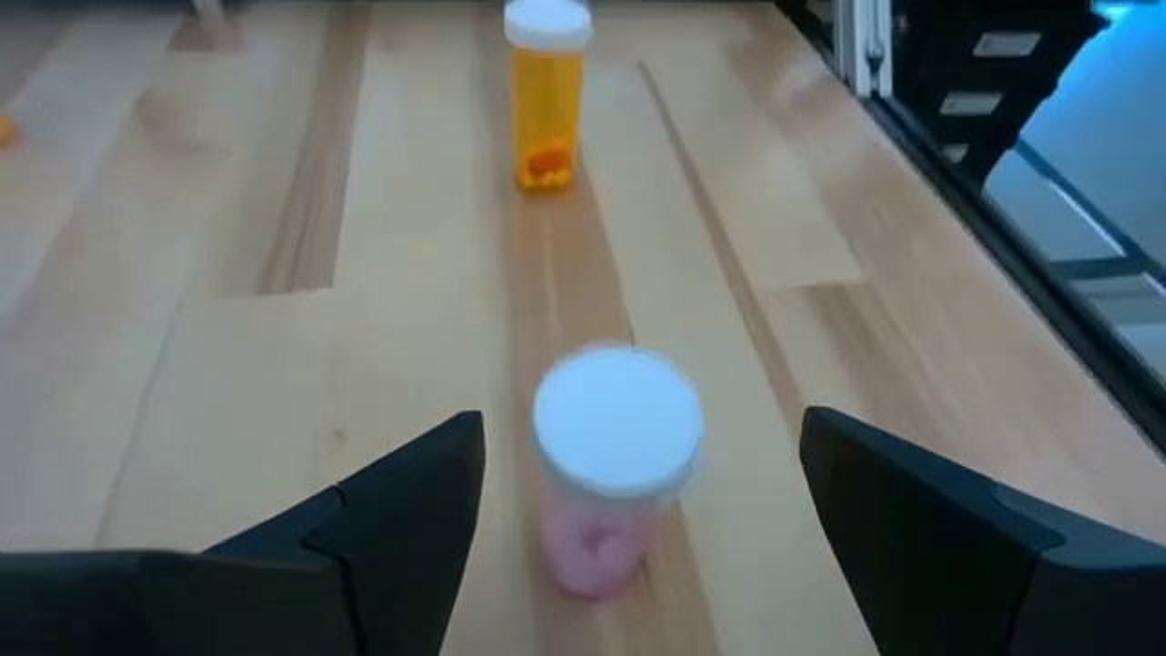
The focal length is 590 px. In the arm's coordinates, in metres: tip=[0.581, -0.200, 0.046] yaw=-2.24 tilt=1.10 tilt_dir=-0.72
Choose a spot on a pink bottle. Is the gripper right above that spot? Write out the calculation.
Pink bottle: at (611, 463)
Spot straight below the gripper: (643, 436)
Error right in the image: about -0.008 m
Error up in the image: about -0.017 m
Image right, in the arm's axes = (cos(yaw), sin(yaw)) = (cos(-2.24), sin(-2.24)) = (-0.620, -0.784)
Image up, in the arm's axes = (-sin(yaw), cos(yaw)) = (0.784, -0.620)
Move = error right * image right + error up * image up = -0.008 * (-0.620, -0.784) + (-0.017) * (0.784, -0.620) = (-0.008, 0.017) m
New position = tip + move = (0.581, -0.200) + (-0.008, 0.017) = (0.573, -0.183) m
Distance to move = sqrt((-0.008)^2 + 0.017^2) = 0.019 m
Lined up (within 0.02 m)? 0.019 < 0.02, so yes
